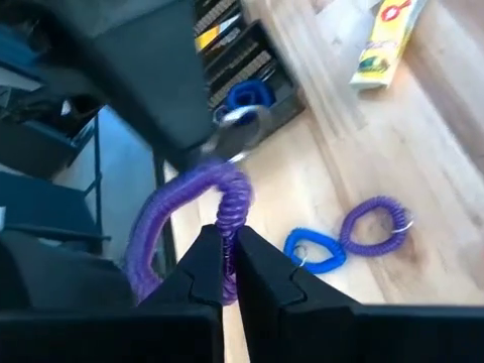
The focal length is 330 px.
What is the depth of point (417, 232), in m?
0.25
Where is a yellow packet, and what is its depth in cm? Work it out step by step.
Position in the image: (397, 16)
Edges: (371, 35), (402, 49)
Size in pixels = √((402 - 371)² + (49 - 35)²) = 34 px
Physical size ≈ 2.9 cm
Depth = focal length · physical size / size in pixels = 330 · 2.9 / 34 = 28.1 cm
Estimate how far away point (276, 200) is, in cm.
34.3
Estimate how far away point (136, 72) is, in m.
0.09
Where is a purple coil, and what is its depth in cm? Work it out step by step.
Position in the image: (379, 202)
Edges: (368, 255), (382, 197)
Size in pixels = √((382 - 368)² + (255 - 197)²) = 60 px
Physical size ≈ 4.9 cm
Depth = focal length · physical size / size in pixels = 330 · 4.9 / 60 = 27.0 cm
